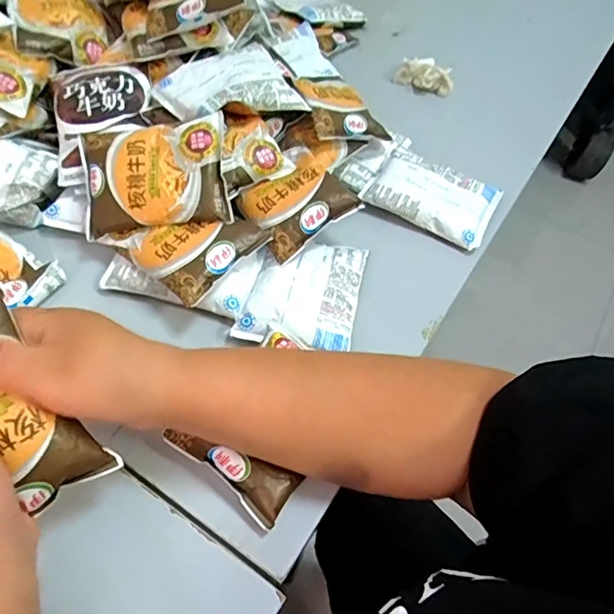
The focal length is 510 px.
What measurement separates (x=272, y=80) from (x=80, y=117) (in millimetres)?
181

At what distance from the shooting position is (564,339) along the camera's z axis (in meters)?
1.787

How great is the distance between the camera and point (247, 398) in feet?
0.987

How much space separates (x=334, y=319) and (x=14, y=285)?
25.9 cm

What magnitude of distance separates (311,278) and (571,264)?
5.046 feet

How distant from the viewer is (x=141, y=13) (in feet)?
1.640

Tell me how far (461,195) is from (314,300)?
211 millimetres

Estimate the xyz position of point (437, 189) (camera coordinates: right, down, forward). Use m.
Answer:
(0.133, -0.120, 0.517)

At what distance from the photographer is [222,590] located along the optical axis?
319 mm

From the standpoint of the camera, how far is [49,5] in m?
0.499

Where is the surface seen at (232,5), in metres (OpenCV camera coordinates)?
(-0.070, -0.282, 0.475)

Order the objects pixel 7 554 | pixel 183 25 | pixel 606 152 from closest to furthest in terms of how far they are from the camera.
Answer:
pixel 7 554
pixel 183 25
pixel 606 152

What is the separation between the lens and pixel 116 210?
1.416 ft

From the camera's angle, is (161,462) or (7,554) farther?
(161,462)

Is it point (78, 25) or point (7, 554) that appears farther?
point (78, 25)

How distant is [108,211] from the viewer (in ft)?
1.423

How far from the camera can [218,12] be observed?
18.63 inches

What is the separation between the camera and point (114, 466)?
303 mm

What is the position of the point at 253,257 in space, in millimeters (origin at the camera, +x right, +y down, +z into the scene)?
(-48, -44, 456)

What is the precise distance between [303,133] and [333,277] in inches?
6.75

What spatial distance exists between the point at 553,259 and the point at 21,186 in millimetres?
1660

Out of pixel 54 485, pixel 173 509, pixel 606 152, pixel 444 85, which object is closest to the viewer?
pixel 54 485

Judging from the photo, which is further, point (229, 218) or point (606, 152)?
point (606, 152)
